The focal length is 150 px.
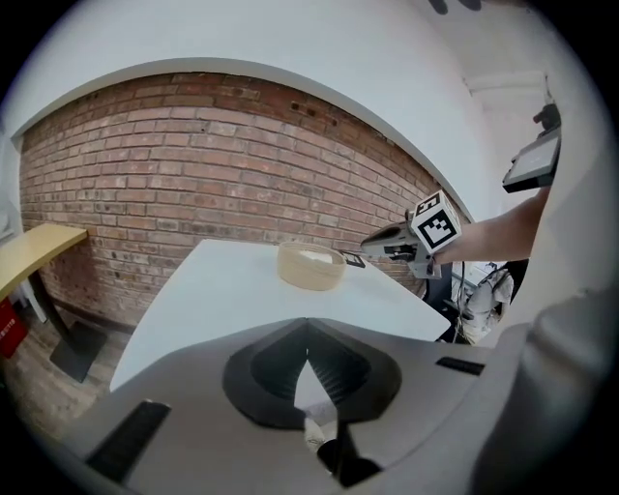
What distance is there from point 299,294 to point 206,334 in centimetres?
23.4

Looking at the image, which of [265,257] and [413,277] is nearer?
[265,257]

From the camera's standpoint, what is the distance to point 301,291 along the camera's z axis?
0.388m

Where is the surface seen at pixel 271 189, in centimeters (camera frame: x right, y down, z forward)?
(-16.0, -24.9, 58.2)

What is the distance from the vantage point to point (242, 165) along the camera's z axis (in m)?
0.508

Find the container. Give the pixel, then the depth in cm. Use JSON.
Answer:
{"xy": [309, 270], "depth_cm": 38.3}

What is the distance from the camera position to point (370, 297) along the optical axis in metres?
0.431

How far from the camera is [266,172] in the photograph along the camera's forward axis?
0.550 meters

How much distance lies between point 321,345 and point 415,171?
1.206 metres

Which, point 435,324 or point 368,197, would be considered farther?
point 368,197

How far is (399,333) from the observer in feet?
0.974

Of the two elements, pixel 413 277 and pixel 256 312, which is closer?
pixel 256 312

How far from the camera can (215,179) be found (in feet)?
1.605

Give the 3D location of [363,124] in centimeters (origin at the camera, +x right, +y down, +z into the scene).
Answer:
(27.8, -63.8, 59.5)

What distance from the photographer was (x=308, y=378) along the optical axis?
177 mm

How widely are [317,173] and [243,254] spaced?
1.559 ft

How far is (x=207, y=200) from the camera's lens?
50.7 cm

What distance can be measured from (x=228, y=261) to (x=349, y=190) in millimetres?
639
